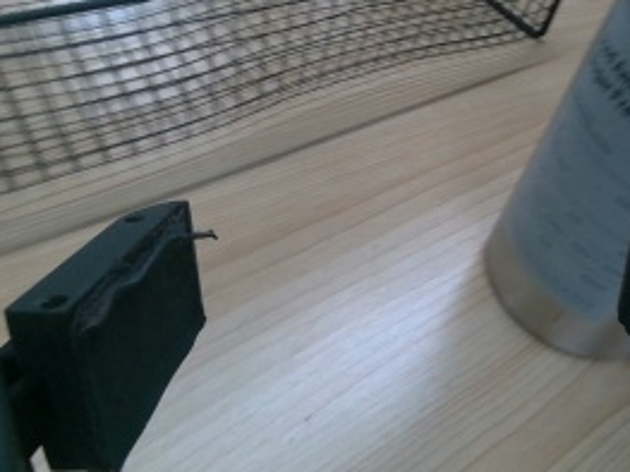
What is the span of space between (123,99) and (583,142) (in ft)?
0.784

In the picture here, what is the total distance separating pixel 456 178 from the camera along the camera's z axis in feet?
0.905

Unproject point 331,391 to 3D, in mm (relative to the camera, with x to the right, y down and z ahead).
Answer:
(7, 61, 204)

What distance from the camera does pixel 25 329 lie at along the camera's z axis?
6.8 centimetres

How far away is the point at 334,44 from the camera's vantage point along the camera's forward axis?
1.126ft

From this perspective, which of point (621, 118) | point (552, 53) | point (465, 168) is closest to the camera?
point (621, 118)

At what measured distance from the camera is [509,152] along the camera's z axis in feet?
0.954

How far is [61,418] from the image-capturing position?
0.234 ft

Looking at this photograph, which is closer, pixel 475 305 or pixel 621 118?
pixel 621 118

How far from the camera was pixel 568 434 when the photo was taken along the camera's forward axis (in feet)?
0.639

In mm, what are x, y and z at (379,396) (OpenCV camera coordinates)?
(26, 63, 203)

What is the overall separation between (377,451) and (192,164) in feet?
0.541

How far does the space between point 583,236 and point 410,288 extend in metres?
0.084

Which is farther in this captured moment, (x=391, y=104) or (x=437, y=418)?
(x=391, y=104)

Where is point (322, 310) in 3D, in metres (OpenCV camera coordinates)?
(0.004, 0.032, 0.226)

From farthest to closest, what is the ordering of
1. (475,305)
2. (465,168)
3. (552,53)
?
(552,53), (465,168), (475,305)

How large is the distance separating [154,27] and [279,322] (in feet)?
0.698

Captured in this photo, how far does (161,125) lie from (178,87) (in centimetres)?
3.2

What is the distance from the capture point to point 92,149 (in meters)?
0.274

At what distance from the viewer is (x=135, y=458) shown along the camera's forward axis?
18.9 centimetres

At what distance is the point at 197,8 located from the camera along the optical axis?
35.7cm

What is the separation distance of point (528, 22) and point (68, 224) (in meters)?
0.340
